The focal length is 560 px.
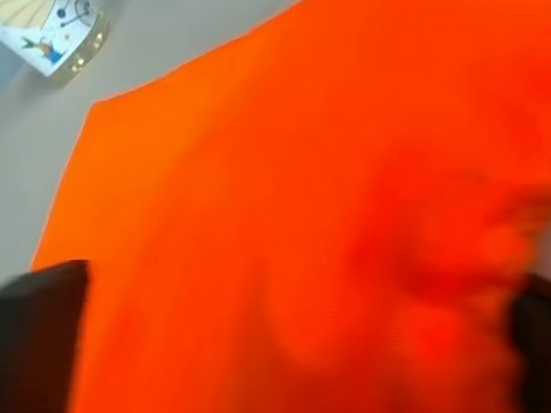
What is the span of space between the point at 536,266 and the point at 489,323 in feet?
0.048

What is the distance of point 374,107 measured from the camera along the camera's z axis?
0.128 m

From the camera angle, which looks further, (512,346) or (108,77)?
(108,77)

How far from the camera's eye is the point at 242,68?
0.172 metres

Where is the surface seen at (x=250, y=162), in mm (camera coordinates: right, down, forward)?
(-6, -11, 141)

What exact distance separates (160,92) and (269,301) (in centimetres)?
12.0

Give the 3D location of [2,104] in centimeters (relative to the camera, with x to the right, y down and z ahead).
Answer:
(-26.9, -10.1, 52.7)

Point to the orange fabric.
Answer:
[335, 277]

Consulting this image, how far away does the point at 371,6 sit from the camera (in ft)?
0.488

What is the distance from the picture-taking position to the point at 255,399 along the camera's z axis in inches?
3.85

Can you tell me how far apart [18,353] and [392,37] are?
10.9 centimetres

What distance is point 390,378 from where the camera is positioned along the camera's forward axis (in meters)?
0.087

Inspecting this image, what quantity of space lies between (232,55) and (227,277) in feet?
0.284

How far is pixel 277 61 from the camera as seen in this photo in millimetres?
161

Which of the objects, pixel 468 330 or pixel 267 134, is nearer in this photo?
pixel 468 330

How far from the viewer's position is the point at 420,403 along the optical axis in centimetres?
8.4

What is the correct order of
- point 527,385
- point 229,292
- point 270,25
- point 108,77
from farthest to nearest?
point 108,77 > point 270,25 > point 229,292 > point 527,385

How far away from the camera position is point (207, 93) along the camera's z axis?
0.179m
